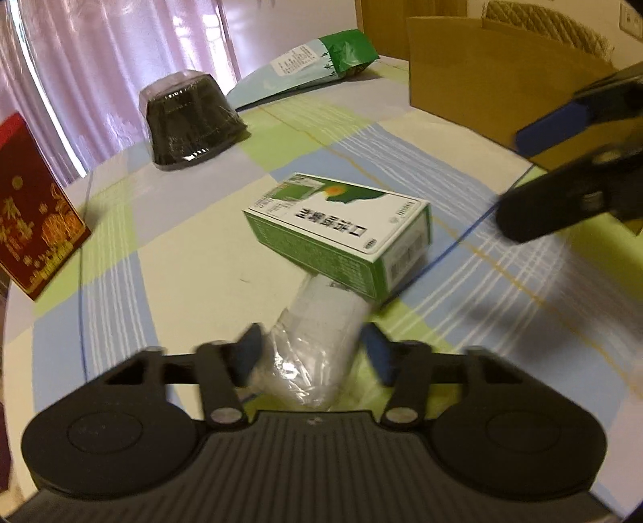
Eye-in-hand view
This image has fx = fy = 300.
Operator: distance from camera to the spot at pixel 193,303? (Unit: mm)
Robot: It's 192 millimetres away.
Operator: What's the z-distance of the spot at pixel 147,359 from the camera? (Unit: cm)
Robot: 8.0 centimetres, roughly.
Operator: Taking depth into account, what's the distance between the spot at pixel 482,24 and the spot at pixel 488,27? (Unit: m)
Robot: roughly 0.011 metres
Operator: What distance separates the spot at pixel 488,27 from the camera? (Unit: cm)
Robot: About 31.8 centimetres from the camera.
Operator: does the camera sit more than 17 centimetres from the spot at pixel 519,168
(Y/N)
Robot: Y
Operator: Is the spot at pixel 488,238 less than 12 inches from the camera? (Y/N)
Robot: Y
